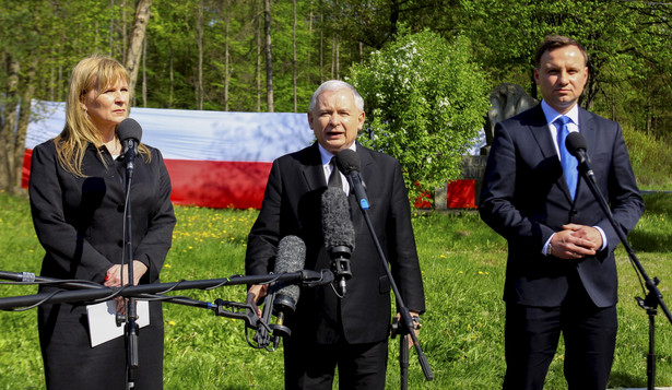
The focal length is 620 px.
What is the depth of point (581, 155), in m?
2.654
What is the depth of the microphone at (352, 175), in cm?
234.8
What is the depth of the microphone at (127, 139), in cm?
240.6
